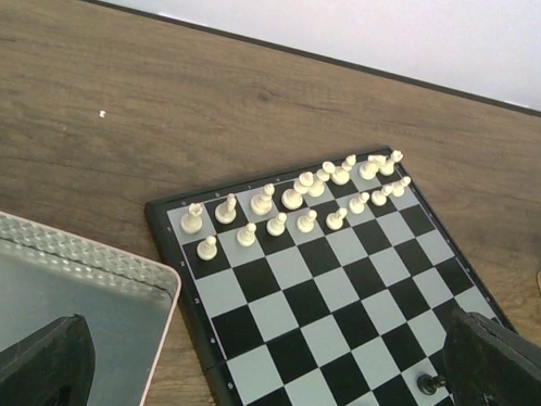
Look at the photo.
Check if pixel 128,89 is closer to camera than pixel 328,382.
no
Check if pixel 473,392 is closer to camera than pixel 188,380.
yes
Check if pixel 394,54 is closer to camera than pixel 95,249.
no
What's the range from the camera to pixel 128,337? Measure in cm. Number only.
31.1
How far are pixel 473,392 and pixel 95,249 from each other? Measure in cm. Number only.
26.6
